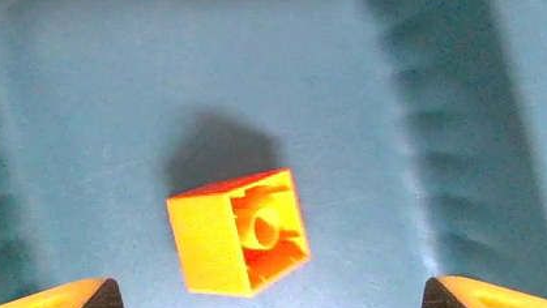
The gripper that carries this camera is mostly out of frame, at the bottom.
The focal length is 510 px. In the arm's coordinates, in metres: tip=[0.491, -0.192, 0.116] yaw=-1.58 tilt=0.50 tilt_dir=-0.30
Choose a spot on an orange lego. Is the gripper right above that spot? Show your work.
Orange lego: at (239, 231)
Where the gripper would land: (240, 235)
Offset right in the picture ≈ 0.000 m
Offset up in the picture ≈ 0.000 m
Picture right, in the arm's axes = (cos(yaw), sin(yaw)) = (cos(-1.58), sin(-1.58)) = (-0.009, -1.000)
Picture up, in the arm's axes = (-sin(yaw), cos(yaw)) = (1.000, -0.009)
Move = offset right × picture right + offset up × picture up = 0.000 × (-0.009, -1.000) + 0.000 × (1.000, -0.009) = (0.000, 0.000) m
New position = tip + move = (0.491, -0.192) + (0.000, 0.000) = (0.491, -0.192) m
Distance to move = √(0.000² + 0.000²) = 0.000 m
Lined up (within 0.02 m)? 0.000 < 0.02, so yes
